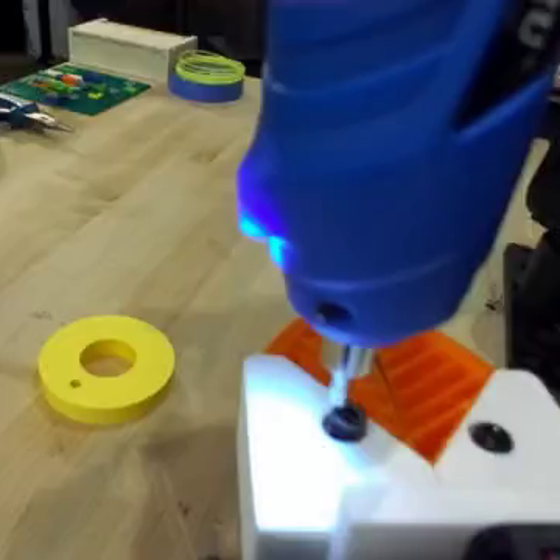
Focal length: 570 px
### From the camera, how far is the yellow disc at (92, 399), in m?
Around 0.346 meters.

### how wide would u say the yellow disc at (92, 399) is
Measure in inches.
Around 3.3 inches.

